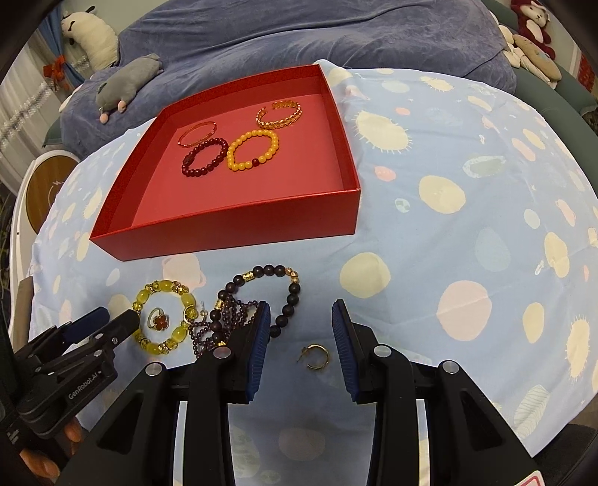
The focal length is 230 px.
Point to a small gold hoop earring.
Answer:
(318, 356)

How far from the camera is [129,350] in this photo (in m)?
0.153

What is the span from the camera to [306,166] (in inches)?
8.13

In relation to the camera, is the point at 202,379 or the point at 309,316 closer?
the point at 202,379

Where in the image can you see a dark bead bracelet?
(272, 295)

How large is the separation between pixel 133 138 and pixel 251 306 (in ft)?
1.495

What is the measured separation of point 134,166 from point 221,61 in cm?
74.5

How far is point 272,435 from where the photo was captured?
4.52 inches

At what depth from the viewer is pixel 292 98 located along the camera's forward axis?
27.5 cm

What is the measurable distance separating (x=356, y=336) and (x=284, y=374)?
0.071 m

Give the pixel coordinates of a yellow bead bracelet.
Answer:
(164, 318)

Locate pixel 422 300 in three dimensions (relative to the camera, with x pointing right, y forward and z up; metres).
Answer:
(0.083, 0.140, -0.033)

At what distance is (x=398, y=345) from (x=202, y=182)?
23.3 centimetres

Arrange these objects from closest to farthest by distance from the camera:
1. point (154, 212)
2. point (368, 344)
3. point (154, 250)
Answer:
point (368, 344), point (154, 250), point (154, 212)

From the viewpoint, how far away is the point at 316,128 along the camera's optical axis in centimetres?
23.3

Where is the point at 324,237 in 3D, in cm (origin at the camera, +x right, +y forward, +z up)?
(1.8, 17.1, 1.1)

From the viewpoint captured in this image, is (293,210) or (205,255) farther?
(205,255)

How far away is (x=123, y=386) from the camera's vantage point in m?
0.137

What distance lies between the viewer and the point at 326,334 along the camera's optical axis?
0.141 m

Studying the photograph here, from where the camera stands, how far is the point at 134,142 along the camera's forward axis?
1.087ft

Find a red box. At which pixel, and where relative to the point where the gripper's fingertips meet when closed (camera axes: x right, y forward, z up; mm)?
(232,235), offset (-50, 32, 48)
